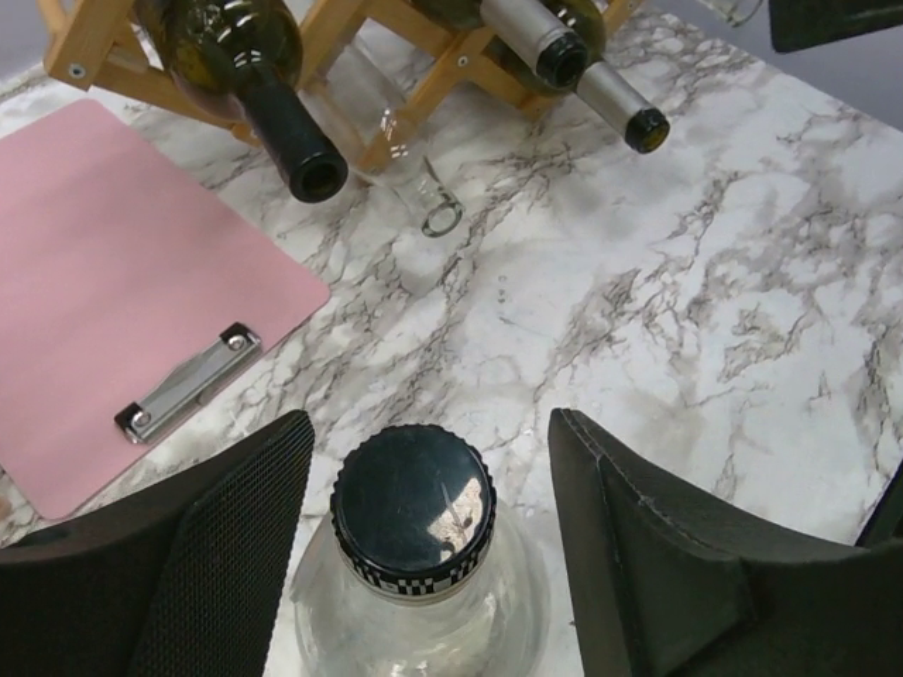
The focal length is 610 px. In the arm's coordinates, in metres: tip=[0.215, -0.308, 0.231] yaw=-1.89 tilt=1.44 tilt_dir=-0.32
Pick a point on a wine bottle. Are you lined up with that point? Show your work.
Wine bottle: at (226, 41)
Going straight down, the gripper lands at: (428, 593)
Error right in the picture ~ -0.105 m
Error up in the picture ~ 0.223 m
Picture right, in the arm's axes = (cos(yaw), sin(yaw)) = (cos(-1.89), sin(-1.89)) = (-0.314, -0.949)
Picture up, in the arm's axes = (-sin(yaw), cos(yaw)) = (0.949, -0.314)
Move = error right * picture right + error up * picture up = -0.105 * (-0.314, -0.949) + 0.223 * (0.949, -0.314) = (0.245, 0.030) m
New position = tip + move = (0.215, -0.308) + (0.245, 0.030) = (0.460, -0.278) m
Length of the move = sqrt(0.245**2 + 0.030**2) = 0.247 m
Lined up (within 0.02 m)? 0.247 >= 0.02, so no
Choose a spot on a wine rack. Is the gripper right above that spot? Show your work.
Wine rack: at (93, 52)
Going straight down, the gripper lands at: (428, 593)
Error right in the picture ~ -0.172 m
Error up in the picture ~ 0.222 m
Picture right, in the arm's axes = (cos(yaw), sin(yaw)) = (cos(-1.89), sin(-1.89)) = (-0.314, -0.949)
Picture up, in the arm's axes = (-sin(yaw), cos(yaw)) = (0.949, -0.314)
Move = error right * picture right + error up * picture up = -0.172 * (-0.314, -0.949) + 0.222 * (0.949, -0.314) = (0.265, 0.094) m
New position = tip + move = (0.215, -0.308) + (0.265, 0.094) = (0.480, -0.214) m
Length of the move = sqrt(0.265**2 + 0.094**2) = 0.281 m
Lined up (within 0.02 m)? 0.281 >= 0.02, so no
